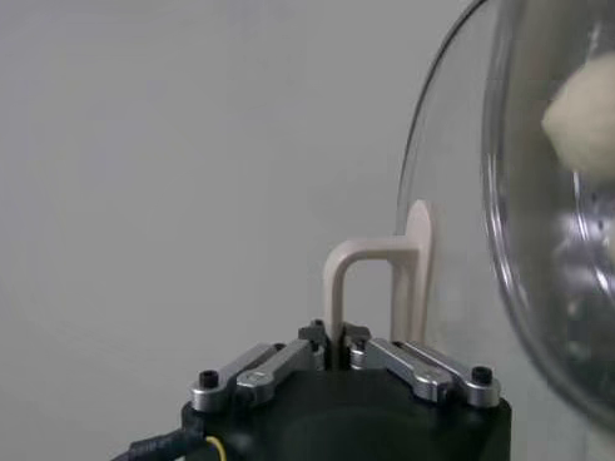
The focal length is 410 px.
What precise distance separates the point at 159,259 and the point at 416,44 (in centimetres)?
44.2

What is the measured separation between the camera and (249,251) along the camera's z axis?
56.6 cm

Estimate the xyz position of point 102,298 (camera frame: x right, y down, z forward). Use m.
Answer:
(-0.304, 0.101, 0.608)

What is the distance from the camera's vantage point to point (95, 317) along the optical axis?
2.015 feet

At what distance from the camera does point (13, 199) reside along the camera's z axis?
59.5 cm

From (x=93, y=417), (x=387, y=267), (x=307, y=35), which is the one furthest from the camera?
(x=93, y=417)

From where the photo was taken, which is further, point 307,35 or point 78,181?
point 78,181

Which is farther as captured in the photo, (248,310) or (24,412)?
(24,412)

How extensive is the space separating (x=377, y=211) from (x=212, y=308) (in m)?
0.271

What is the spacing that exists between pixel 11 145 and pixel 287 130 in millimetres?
395

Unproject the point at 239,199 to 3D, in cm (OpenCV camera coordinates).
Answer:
(-9.1, -4.1, 55.5)

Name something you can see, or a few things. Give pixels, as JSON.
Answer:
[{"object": "cover", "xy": [558, 252]}]

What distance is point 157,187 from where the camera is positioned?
56.5 centimetres

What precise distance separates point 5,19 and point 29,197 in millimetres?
236

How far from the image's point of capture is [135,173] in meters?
0.565

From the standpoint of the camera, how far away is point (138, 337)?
2.006ft

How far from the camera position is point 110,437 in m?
0.650

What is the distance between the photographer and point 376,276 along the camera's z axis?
55.5 centimetres
